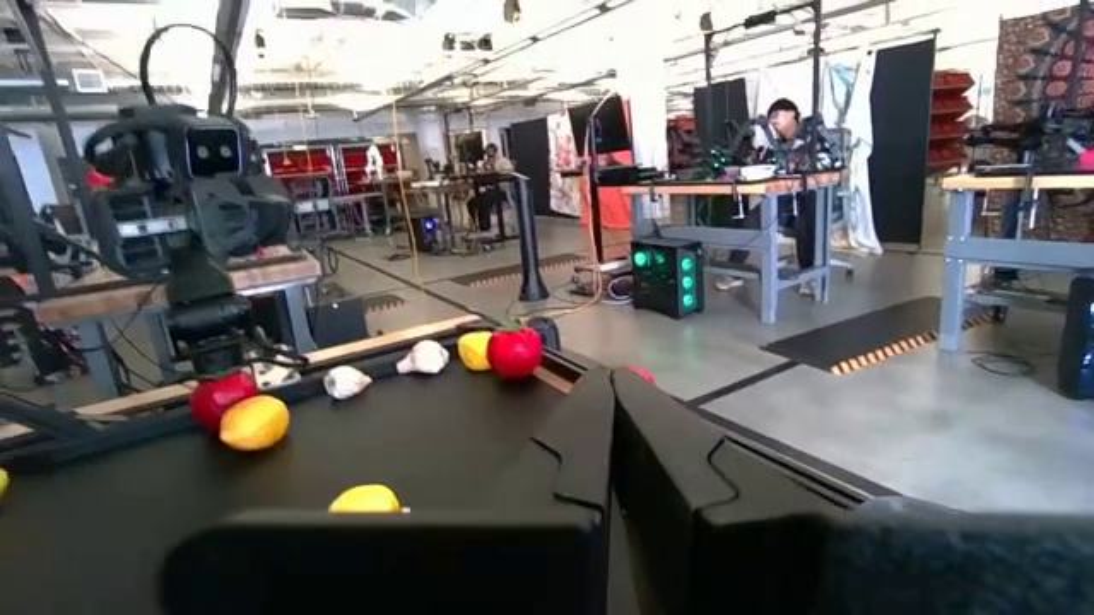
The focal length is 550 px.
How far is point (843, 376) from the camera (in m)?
2.52
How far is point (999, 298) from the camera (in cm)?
286.8
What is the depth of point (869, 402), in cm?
227.3
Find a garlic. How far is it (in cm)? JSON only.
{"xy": [428, 359], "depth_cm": 72.8}
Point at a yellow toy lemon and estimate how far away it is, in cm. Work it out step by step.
Position in the image: (257, 417)
Edge pixels: (254, 397), (254, 450)
Size in the image = 450 - 397 = 53 px
True size ~ 5.5 cm
Distance = focal length * true size / size in the image = 550 * 5.5 / 53 = 57.1 cm
